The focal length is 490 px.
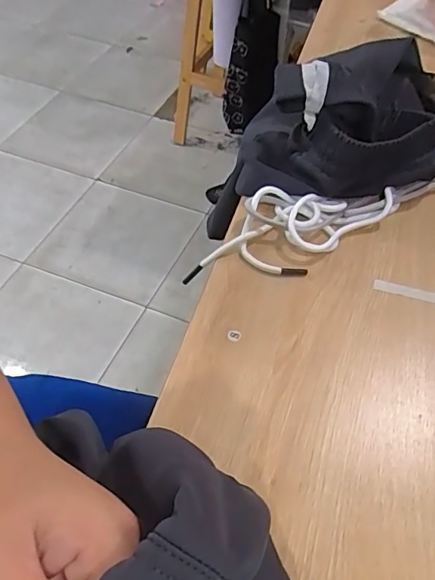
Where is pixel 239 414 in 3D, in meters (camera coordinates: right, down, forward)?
(0.017, 0.094, 0.362)

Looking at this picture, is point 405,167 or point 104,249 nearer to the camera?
point 405,167

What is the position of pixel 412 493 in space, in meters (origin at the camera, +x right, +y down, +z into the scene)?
(0.134, 0.140, 0.324)

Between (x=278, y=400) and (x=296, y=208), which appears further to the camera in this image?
(x=296, y=208)

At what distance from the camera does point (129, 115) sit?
1.946 metres

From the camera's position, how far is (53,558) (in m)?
0.172

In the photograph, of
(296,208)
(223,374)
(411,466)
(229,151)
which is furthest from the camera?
(229,151)

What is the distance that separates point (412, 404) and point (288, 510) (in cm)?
12.8

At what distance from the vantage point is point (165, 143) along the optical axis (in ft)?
6.149

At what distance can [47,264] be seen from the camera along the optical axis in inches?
57.50

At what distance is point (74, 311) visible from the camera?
1.390 metres

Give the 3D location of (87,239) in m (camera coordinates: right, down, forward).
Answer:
(-0.394, -0.146, 1.541)

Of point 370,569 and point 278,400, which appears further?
point 278,400

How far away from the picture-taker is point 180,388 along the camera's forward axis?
0.375 meters

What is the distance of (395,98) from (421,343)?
27.8 cm

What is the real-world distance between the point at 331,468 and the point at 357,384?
0.237 ft

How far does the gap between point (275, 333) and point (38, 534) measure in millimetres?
264

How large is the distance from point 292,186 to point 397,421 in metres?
0.241

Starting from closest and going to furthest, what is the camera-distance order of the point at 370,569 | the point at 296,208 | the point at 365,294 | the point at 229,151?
the point at 370,569 → the point at 365,294 → the point at 296,208 → the point at 229,151

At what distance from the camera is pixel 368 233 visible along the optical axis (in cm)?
48.1

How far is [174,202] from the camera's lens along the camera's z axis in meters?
1.661

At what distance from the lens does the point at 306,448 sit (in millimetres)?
344

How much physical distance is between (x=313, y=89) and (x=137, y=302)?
39.80 inches
